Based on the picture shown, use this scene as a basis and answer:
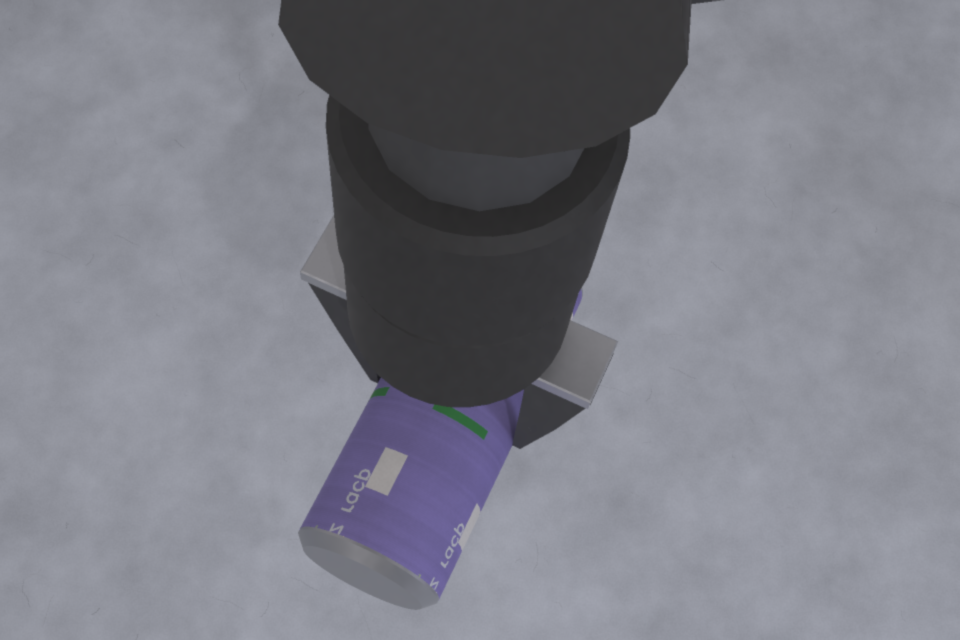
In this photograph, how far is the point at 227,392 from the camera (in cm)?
78.1

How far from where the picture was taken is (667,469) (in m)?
0.756

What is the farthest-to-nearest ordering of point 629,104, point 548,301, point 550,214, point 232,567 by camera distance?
point 232,567, point 548,301, point 550,214, point 629,104

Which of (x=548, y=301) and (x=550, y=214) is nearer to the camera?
(x=550, y=214)

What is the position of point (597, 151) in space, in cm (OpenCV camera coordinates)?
(2.5, -3.6, 26.8)

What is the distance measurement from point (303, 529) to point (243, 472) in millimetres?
357

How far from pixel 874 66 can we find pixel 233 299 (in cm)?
47.7

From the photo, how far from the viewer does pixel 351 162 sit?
0.263 meters

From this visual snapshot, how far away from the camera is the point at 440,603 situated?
2.372 feet

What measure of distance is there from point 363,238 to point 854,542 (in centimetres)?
54.4

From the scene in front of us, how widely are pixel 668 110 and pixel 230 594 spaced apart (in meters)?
0.438

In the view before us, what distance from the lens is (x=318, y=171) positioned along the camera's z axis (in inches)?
33.43

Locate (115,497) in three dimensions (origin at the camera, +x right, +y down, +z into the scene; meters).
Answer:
(-0.221, 0.108, 0.752)

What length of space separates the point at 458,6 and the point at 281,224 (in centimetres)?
66.1

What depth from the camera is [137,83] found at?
882 mm

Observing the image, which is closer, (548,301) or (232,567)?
(548,301)

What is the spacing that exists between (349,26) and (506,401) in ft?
0.821

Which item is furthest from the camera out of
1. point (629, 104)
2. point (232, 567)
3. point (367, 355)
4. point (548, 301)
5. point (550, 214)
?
point (232, 567)

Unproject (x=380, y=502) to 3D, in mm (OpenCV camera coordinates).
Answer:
(-32, 59, 404)

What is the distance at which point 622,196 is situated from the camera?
83.8 centimetres

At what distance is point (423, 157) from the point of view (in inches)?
9.75

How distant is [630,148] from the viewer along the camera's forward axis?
2.803 ft

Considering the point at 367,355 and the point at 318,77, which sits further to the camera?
the point at 367,355
